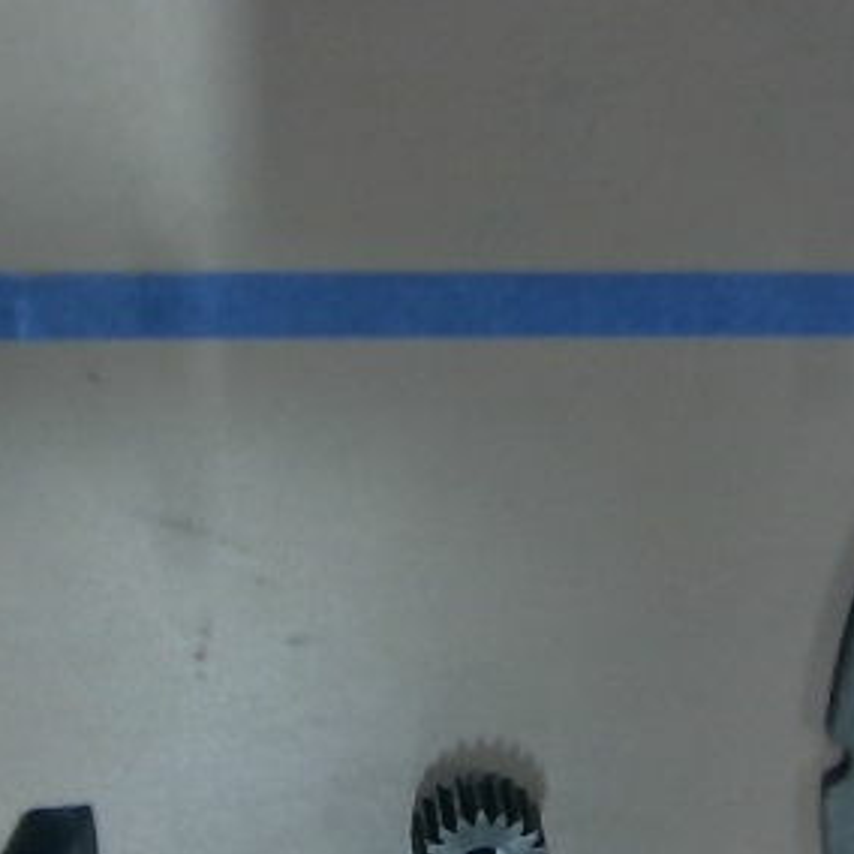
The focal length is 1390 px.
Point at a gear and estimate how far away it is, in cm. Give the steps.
Pixel: (482, 837)
Endpoints: (413, 843), (545, 843)
Span in pixels = 545 - 413 = 132 px
True span ≈ 2.1 cm
Distance = focal length * true span / span in pixels = 1390 * 2.1 / 132 = 22.1 cm
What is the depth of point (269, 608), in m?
0.21
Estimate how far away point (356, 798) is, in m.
0.23
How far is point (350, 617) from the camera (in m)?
0.22
